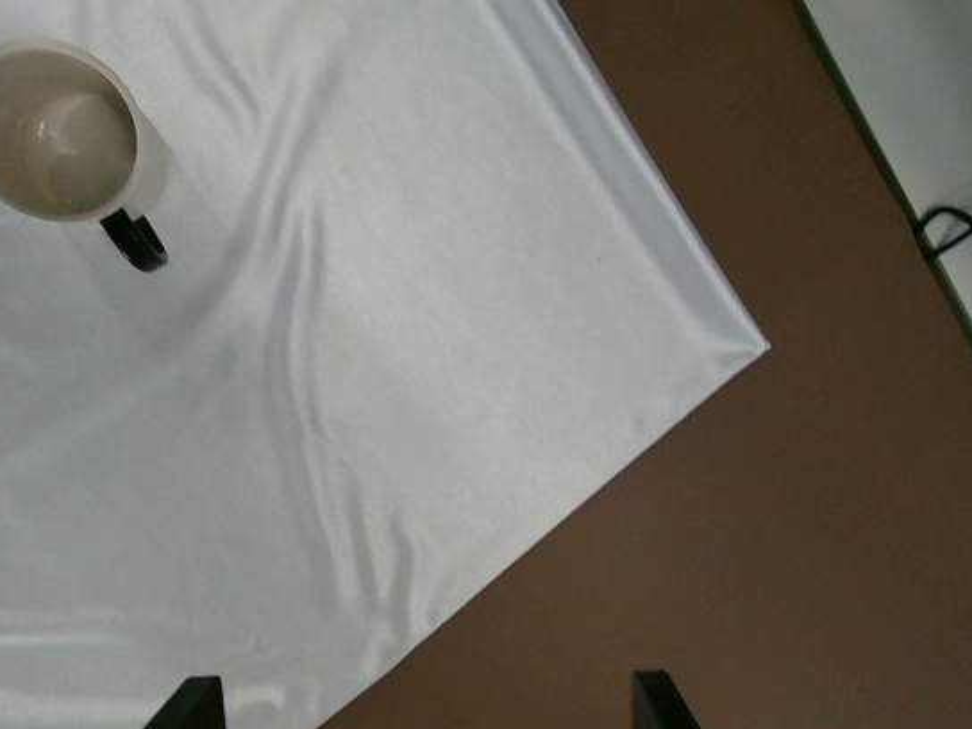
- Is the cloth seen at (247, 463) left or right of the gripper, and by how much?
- About 15.4 cm to the left.
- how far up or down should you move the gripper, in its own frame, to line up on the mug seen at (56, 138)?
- You'd move 21.4 cm up.
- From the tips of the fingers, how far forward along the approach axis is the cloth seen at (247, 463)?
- 34.8 cm along the approach axis.
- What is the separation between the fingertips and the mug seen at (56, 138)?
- Estimated at 45.0 cm.
